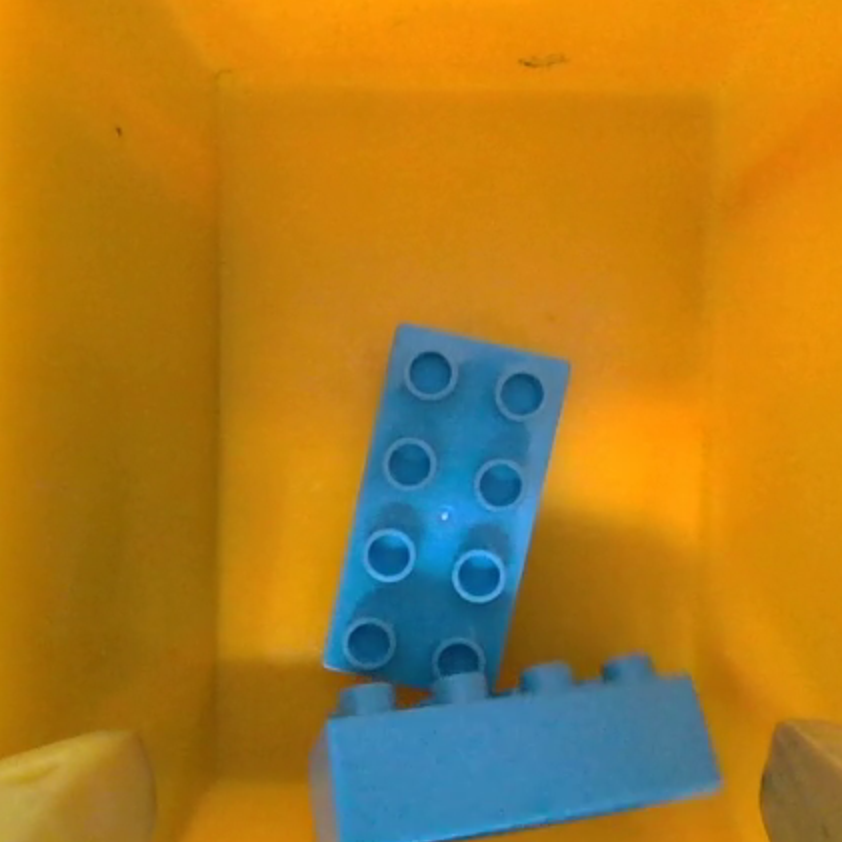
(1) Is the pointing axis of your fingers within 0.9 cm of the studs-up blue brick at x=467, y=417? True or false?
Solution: False
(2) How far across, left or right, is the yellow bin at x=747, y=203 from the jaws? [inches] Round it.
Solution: Right 2 in
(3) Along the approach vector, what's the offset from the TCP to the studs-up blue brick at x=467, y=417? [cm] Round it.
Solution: ~6 cm
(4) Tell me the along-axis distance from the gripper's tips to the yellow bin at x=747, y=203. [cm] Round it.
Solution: ~8 cm
